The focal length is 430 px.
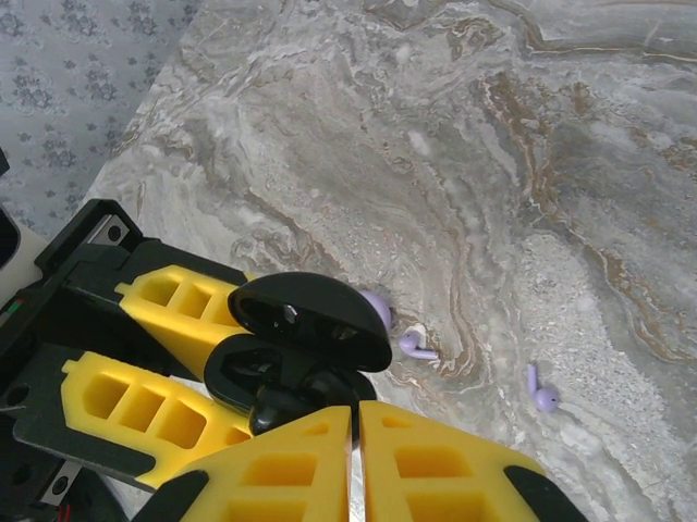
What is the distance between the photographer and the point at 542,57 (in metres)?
0.372

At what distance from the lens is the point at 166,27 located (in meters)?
0.650

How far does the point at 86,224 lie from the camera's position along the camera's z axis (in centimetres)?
15.5

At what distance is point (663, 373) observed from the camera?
274 millimetres

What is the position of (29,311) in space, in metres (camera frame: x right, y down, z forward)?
(-0.096, 0.015, 0.126)

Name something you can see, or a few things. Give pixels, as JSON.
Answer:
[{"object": "round lavender case", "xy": [377, 308]}]

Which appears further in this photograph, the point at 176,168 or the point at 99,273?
the point at 176,168

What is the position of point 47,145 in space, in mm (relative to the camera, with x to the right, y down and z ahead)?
(-427, -165, 594)

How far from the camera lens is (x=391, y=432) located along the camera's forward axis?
0.075 meters

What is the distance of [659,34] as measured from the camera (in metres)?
0.336

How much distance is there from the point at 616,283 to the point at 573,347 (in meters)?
0.055

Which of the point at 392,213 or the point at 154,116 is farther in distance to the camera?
the point at 154,116

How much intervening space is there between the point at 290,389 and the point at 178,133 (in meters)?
0.535

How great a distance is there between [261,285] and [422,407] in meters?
0.255

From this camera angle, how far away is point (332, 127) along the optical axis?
1.473ft

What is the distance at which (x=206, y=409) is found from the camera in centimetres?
11.6
